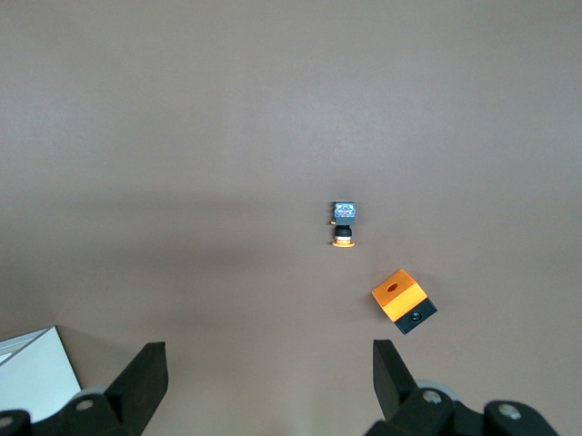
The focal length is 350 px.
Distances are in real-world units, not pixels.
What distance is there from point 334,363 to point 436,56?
0.577 m

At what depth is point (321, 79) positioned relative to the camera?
0.578m

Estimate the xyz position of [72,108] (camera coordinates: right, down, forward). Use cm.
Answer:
(-36.3, -18.3, 57.3)

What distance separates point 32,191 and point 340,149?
53.0 centimetres

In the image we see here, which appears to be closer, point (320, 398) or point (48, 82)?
point (48, 82)

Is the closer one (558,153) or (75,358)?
(558,153)

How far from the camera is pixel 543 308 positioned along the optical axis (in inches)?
26.10

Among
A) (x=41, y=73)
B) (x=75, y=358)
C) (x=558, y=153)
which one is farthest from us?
(x=75, y=358)

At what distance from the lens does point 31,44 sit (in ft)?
1.819

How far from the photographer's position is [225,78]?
1.882 ft

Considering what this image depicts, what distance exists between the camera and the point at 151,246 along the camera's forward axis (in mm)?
619

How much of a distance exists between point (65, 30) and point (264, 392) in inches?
28.27

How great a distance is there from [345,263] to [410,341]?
202 mm

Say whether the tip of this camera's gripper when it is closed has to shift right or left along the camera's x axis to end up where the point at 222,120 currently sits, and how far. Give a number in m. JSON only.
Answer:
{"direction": "left", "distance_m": 0.107}

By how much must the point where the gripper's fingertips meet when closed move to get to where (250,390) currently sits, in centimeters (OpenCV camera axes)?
(-7.2, 27.1, 51.5)

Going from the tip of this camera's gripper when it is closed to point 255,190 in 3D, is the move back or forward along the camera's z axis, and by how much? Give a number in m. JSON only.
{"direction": "forward", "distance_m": 0.445}

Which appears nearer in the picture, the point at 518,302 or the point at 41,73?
the point at 41,73

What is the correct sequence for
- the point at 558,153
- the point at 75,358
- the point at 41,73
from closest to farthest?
the point at 41,73 < the point at 558,153 < the point at 75,358

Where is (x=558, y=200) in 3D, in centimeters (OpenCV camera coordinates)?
(47.7, -3.4, 62.5)

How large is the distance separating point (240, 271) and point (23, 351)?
0.362 metres

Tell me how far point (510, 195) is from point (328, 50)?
40.7 centimetres

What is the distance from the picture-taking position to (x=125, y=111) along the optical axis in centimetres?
57.8

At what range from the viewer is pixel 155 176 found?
1.963ft

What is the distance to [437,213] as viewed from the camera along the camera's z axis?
62.5 centimetres

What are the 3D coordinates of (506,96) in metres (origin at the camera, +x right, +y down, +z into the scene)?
(0.362, -0.208, 0.591)

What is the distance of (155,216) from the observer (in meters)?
0.610

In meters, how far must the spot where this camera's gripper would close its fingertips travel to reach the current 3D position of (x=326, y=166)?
0.471
